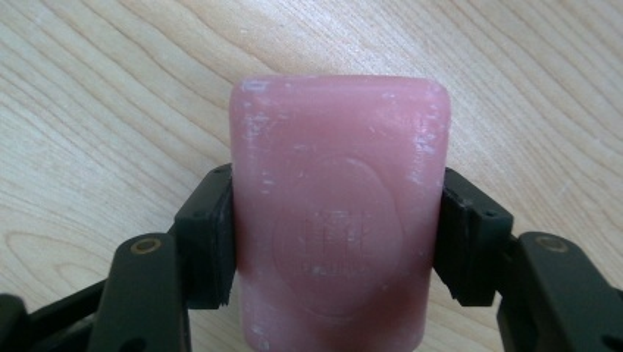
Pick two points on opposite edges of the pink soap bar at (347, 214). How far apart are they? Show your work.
Real size ≈ 4.9 cm
Edges: (235, 214), (437, 214)
Size in the image = 437 − 235 = 202 px
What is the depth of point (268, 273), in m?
0.079
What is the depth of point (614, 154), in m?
0.123
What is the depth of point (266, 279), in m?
0.079
